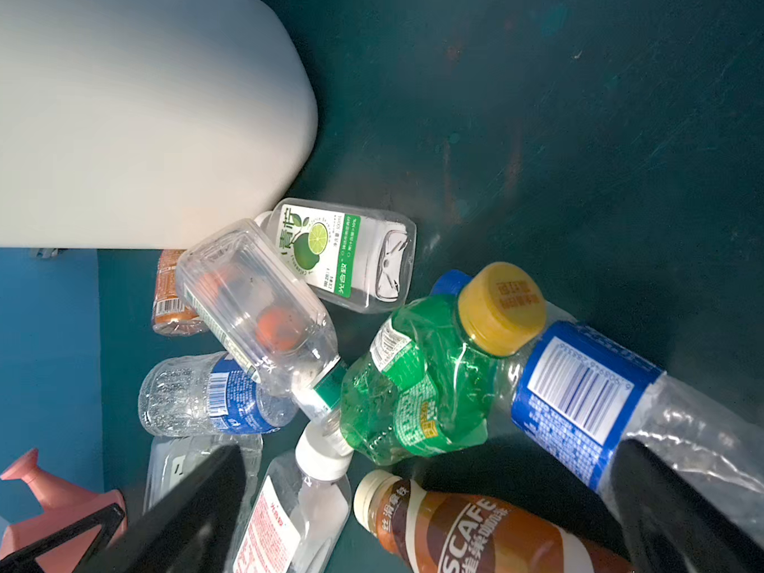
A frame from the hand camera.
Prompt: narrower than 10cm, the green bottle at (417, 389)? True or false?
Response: True.

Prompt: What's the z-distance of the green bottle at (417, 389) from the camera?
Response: 18.7cm.

